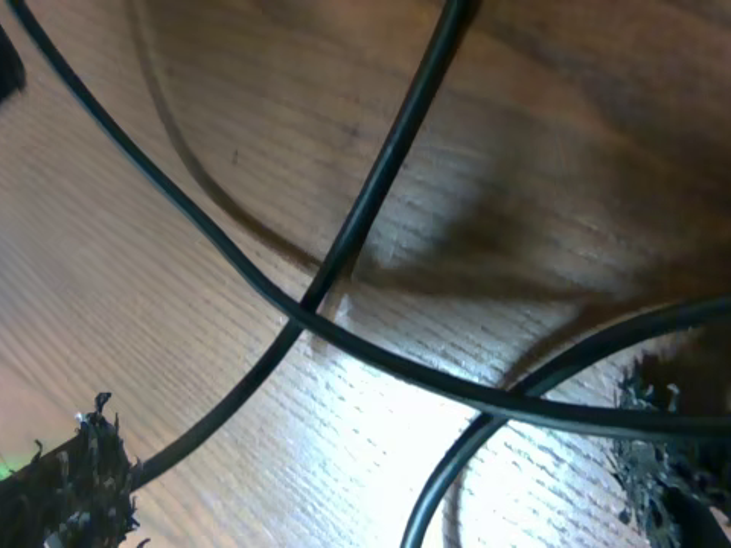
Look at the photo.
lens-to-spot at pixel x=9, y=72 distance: 3.1 inches
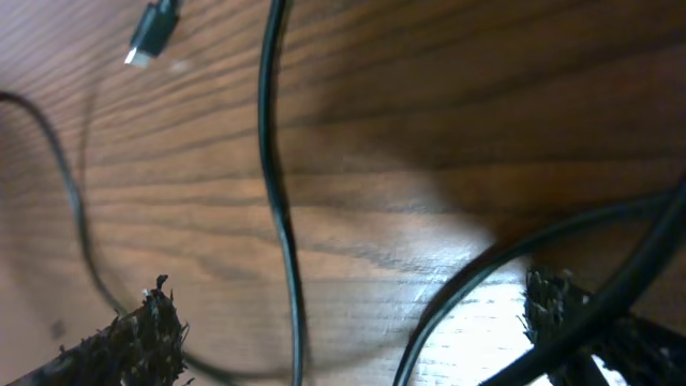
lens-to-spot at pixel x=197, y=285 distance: 6.8 inches
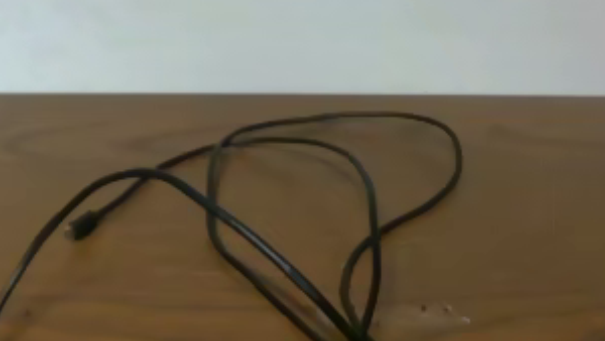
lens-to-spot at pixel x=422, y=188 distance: 18.3 inches
